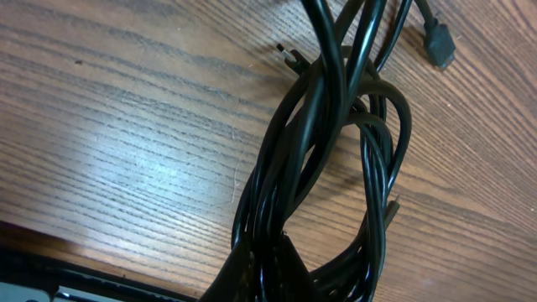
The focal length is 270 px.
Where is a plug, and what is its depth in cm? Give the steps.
Pixel: (439, 41)
Endpoints: (425, 49), (452, 38)
Span in pixels = sqrt((452 - 425)**2 + (49 - 38)**2) = 29 px
Physical span ~ 1.8 cm
Distance from the camera = focal length * physical span / span in pixels = 270 * 1.8 / 29 = 16.8 cm
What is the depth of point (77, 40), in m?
0.147
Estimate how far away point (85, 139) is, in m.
0.171
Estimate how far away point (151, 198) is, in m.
0.195
